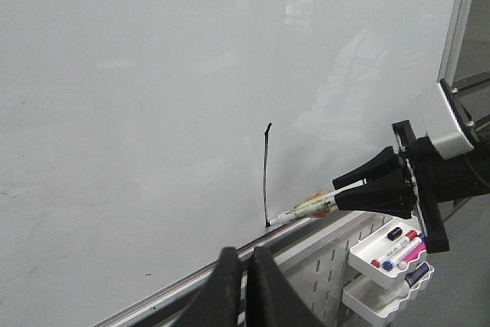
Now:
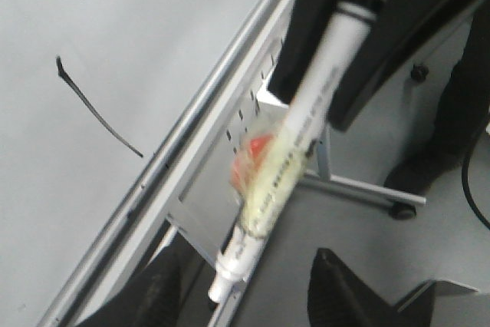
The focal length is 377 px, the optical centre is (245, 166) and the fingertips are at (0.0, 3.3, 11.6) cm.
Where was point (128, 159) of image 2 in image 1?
[260, 218]
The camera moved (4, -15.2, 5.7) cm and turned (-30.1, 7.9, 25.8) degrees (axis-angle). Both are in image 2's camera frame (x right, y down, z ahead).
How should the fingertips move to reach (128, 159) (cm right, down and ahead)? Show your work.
Match in image 1: (260, 218)
Lens distortion: small
Corrected for the turn = (260, 218) rotated by (30.1, -7.9, -25.8) degrees = (183, 18)
Disparity in y = 18 - 159 = -141 px
Pixels from centre = 18 - 166 = -148 px
Depth = (focal length * move down - pixels from centre * move ahead) / disparity = (377 * (-15.2) - (-148) * 5.7) / (-141) = (-5730.4 - (-843.6)) / (-141) = -4886.8 / (-141) = 34.7 cm
Right of the camera = (x - centre x) * depth / focal length = (128 - 245) * 34.7 / 377 = -10.8 cm
Down from the camera = (y - centre y) * depth / focal length = (159 - 166) * 34.7 / 377 = -0.6 cm
Offset = (right, down, depth) - fingertips = (-10.8, -0.6, 34.7) - (0.0, 3.3, 11.6) = (-10.8, -3.9, 23.1) cm
Is that point where the fingertips would close? no
